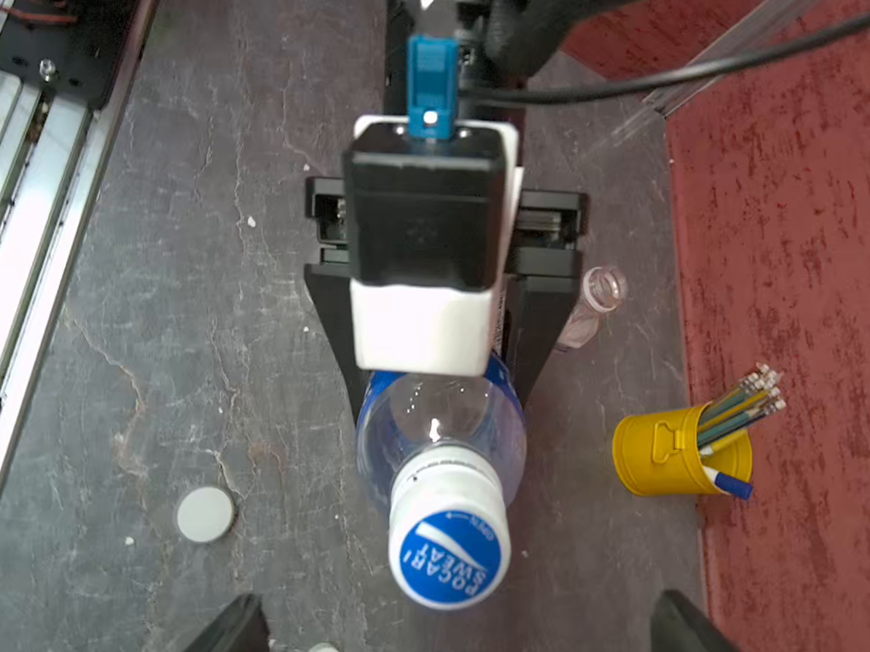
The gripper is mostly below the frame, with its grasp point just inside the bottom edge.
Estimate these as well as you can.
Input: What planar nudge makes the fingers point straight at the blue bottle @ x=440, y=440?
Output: Left 0.5 cm, up 0.1 cm
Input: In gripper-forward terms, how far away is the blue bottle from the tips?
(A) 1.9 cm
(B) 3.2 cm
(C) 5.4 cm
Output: C
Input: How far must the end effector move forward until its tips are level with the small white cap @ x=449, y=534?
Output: 2.3 cm
